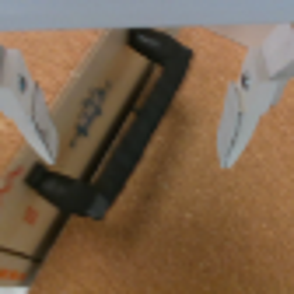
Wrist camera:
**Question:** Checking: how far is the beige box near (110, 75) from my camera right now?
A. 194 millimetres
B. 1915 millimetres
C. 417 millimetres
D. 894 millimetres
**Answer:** C.

